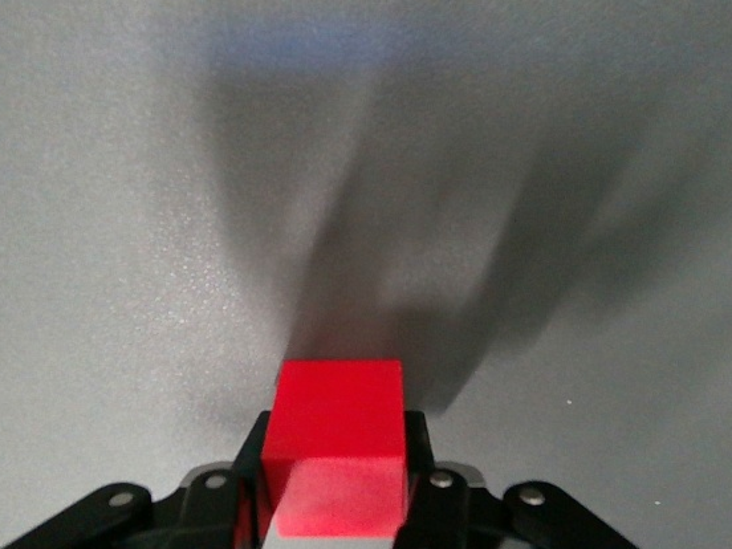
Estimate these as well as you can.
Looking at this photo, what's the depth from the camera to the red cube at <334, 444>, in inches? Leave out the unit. 5.0
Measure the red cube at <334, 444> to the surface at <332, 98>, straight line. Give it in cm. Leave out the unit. 8.2
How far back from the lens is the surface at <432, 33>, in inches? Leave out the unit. 4.1
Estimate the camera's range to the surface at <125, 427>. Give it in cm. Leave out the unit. 16.9
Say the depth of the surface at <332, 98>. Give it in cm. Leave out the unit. 11.2
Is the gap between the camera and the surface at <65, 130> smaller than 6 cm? no
